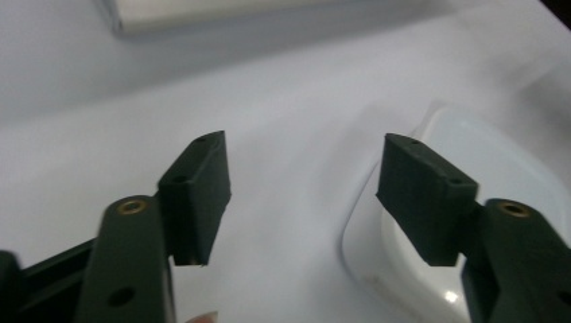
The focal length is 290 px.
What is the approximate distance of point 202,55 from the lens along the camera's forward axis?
0.712 ft

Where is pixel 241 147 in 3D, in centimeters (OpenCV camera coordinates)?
(-2.9, -1.0, 19.6)

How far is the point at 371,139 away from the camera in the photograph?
237 mm

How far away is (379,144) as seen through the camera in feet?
0.779

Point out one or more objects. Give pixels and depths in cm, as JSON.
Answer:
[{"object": "container", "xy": [502, 158], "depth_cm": 28.3}]

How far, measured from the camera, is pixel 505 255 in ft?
0.192

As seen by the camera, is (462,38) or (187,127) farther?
(462,38)

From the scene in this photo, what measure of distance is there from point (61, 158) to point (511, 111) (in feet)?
1.350

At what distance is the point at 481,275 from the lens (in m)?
0.067

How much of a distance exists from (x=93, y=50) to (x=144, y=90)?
0.043 m

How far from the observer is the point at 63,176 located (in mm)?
155

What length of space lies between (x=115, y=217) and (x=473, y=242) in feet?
0.293

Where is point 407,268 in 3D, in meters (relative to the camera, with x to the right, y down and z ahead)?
(0.077, 0.068, 0.185)

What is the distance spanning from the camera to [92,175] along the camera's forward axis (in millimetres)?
160

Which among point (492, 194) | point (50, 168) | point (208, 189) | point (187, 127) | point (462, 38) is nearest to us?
point (208, 189)

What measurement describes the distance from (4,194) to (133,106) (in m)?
0.078

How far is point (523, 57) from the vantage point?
38.4cm

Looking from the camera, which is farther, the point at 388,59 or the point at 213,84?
the point at 388,59
